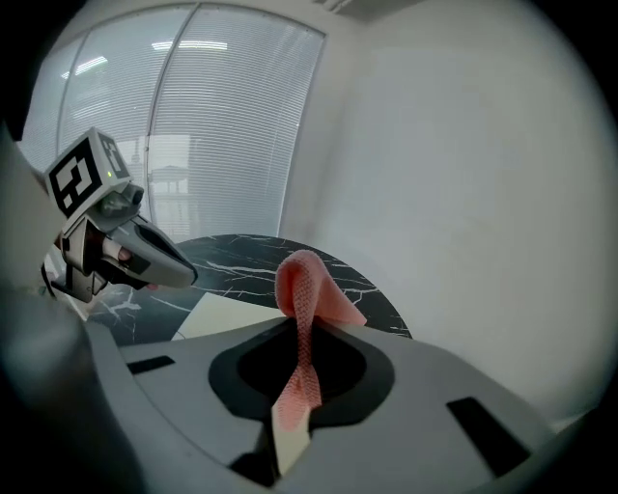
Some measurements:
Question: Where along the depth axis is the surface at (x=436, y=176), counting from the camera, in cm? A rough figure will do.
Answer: 45

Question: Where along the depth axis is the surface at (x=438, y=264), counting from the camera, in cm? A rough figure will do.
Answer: 46

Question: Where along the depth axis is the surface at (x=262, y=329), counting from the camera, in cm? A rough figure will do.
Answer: 8

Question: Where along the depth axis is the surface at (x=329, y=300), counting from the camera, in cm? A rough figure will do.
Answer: 11

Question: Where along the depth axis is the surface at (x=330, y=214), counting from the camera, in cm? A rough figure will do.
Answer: 111

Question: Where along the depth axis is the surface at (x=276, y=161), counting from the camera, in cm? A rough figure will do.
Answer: 103

